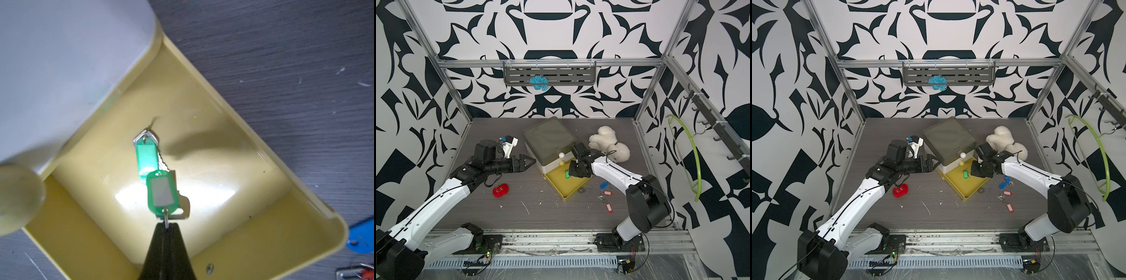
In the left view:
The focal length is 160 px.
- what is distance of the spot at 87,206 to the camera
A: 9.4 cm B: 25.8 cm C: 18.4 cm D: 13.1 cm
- C: 18.4 cm
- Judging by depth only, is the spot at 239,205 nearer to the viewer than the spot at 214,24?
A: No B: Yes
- A: No
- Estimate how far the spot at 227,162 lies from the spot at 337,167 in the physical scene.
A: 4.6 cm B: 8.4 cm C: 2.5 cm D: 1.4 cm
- B: 8.4 cm
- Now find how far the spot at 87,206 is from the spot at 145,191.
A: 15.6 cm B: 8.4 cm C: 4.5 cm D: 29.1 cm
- B: 8.4 cm
